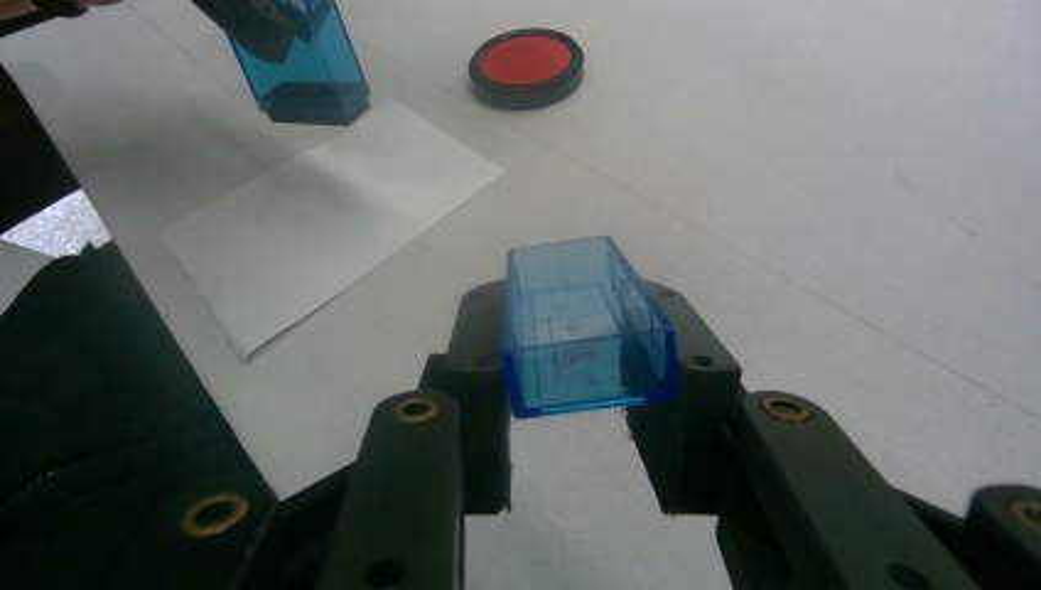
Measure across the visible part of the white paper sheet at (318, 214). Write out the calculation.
Physical size ≈ 14.9 cm
Edge pixels: (204, 295), (440, 130)
Apparent size = sqrt((440 - 204)^2 + (295 - 130)^2) = 288 px
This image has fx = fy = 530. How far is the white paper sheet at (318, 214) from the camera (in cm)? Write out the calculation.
Distance from the camera = focal length * physical size / apparent size = 530 * 14.9 / 288 = 27.4 cm
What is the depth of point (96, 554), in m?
0.19
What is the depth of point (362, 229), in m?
0.26
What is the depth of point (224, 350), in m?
0.23
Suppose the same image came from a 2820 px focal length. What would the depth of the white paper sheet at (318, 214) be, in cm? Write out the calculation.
Distance from the camera = focal length * physical size / apparent size = 2820 * 14.9 / 288 = 145.9 cm
